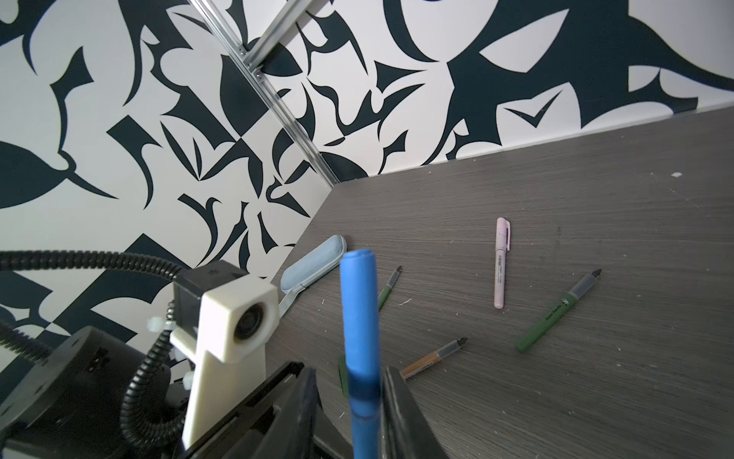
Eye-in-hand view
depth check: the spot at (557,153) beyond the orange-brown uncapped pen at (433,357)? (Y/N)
Y
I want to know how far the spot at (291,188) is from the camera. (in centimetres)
82.0 cm.
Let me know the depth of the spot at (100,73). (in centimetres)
It's roughly 51.7 cm from the lens.
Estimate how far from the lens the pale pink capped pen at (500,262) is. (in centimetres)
It's roughly 35.2 cm from the lens.
